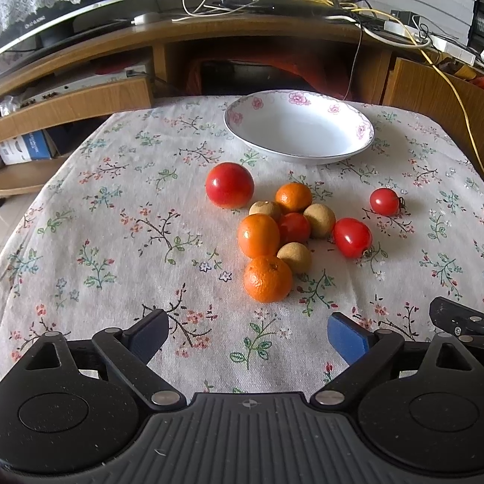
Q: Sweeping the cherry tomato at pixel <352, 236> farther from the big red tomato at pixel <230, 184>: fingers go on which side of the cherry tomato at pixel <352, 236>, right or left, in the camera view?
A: left
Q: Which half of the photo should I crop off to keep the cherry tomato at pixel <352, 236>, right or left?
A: left
